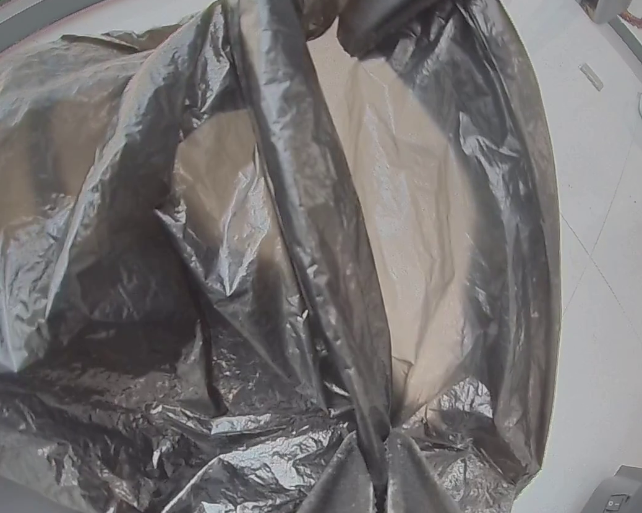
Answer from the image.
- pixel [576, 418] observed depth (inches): 15
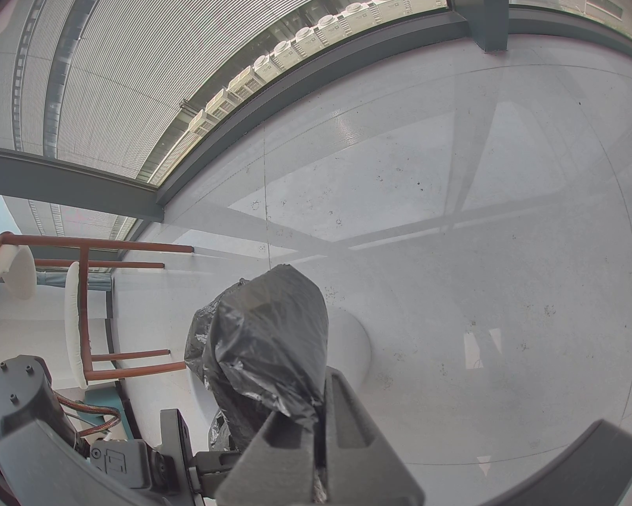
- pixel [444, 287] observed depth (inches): 12
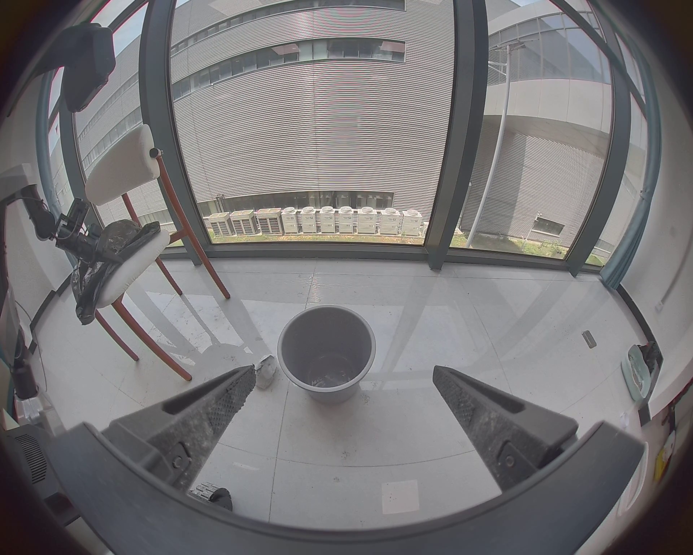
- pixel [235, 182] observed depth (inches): 16
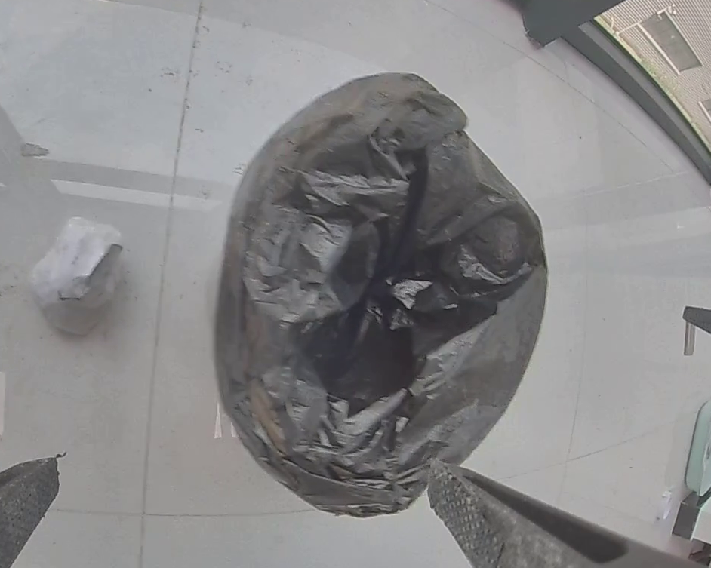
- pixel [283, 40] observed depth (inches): 18
